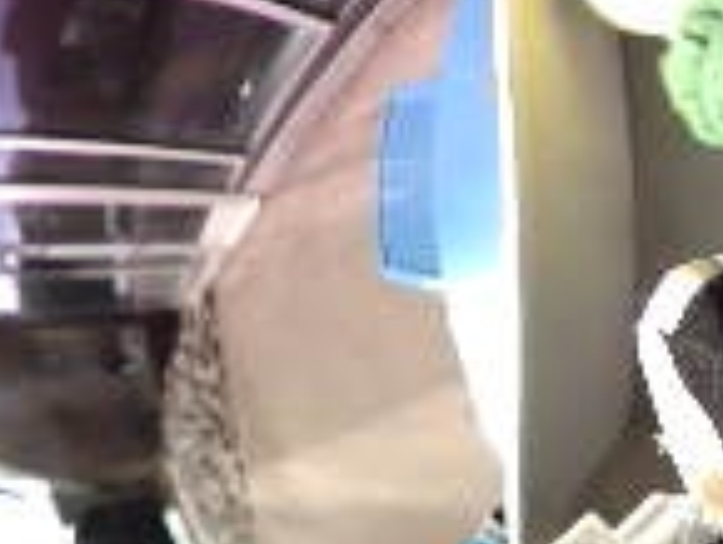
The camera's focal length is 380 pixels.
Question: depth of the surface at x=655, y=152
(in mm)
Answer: Approximately 184mm.

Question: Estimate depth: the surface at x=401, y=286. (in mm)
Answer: It's roughly 1583mm from the lens.

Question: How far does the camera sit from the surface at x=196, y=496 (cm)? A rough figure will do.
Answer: Its depth is about 614cm.

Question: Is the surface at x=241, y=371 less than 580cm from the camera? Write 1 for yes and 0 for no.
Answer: 1

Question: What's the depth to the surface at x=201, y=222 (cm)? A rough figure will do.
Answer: 311cm.

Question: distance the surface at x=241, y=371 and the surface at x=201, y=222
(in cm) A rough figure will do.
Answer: The distance is about 137cm.

